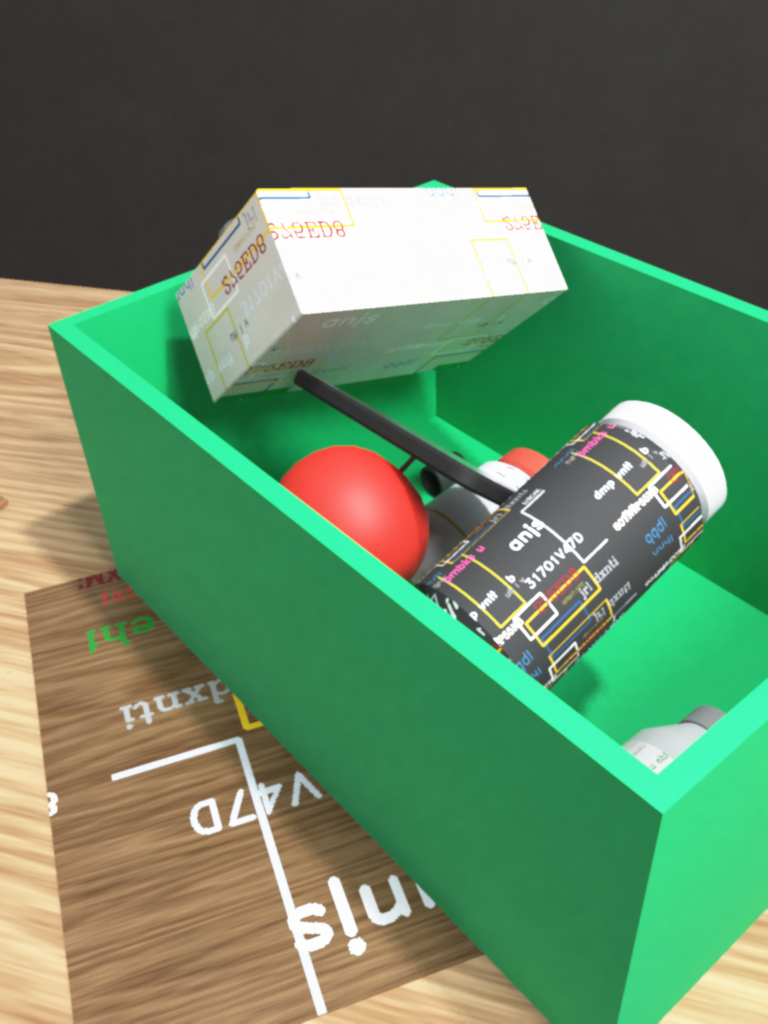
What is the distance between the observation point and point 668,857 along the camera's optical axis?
0.300m

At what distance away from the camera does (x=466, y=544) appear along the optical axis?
0.392 metres

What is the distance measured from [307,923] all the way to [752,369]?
1.086 ft

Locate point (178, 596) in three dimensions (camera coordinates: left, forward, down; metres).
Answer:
(0.109, 0.539, 0.045)

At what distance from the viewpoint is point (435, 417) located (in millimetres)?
728

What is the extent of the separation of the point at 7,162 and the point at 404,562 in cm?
87.5

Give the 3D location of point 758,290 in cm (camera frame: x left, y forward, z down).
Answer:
(-34.9, 95.1, -20.7)

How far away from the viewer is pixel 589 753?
29.4cm

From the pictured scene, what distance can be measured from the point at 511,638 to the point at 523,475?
16.2 centimetres

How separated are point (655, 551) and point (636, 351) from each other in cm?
19.7

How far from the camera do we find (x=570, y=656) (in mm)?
381

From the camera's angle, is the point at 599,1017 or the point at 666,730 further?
the point at 666,730

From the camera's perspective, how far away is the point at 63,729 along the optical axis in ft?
1.727

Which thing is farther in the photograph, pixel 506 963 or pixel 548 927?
pixel 506 963

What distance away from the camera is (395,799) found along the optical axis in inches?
16.74

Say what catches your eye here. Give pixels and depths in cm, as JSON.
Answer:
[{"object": "phone", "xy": [407, 440], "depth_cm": 43.3}]

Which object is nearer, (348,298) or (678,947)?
(678,947)

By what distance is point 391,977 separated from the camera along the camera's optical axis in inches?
16.46
